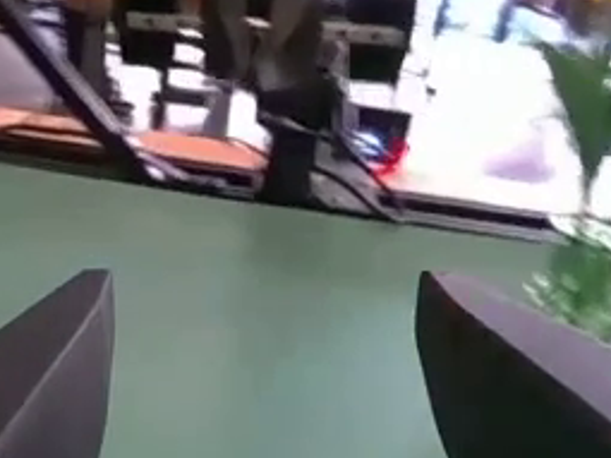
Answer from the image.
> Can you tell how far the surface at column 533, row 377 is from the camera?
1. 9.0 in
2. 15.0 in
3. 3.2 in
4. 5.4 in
3. 3.2 in
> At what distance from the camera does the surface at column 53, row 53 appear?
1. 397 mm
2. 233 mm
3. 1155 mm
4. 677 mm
4. 677 mm
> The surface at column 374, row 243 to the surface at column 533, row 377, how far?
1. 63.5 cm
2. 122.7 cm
1. 63.5 cm
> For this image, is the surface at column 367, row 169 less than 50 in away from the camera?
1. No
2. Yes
2. Yes
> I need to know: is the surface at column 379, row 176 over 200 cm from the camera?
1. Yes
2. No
2. No
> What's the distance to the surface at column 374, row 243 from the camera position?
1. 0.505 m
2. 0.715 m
2. 0.715 m
